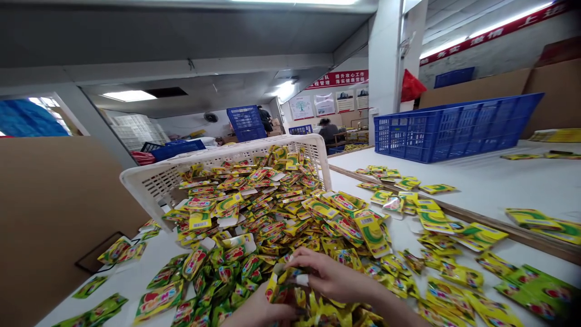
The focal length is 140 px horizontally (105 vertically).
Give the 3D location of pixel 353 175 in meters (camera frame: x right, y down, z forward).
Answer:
(0.424, 0.095, 0.865)

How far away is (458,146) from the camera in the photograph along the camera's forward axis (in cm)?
93.2

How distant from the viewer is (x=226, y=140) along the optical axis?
595.3cm

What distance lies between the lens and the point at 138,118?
3650mm

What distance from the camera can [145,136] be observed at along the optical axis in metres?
3.759

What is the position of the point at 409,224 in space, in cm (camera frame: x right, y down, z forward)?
(41.4, 26.5, 46.6)

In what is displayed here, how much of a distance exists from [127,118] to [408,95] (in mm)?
5750

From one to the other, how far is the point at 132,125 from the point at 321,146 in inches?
209.86

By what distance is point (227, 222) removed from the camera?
45.4 cm

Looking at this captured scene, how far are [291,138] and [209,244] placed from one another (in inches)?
20.53

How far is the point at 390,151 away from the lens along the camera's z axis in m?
1.190

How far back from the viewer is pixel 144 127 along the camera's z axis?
150.24 inches

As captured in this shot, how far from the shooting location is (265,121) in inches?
178.05

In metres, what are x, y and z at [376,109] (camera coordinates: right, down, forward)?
(1.136, -0.863, 1.735)

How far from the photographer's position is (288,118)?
512.6cm
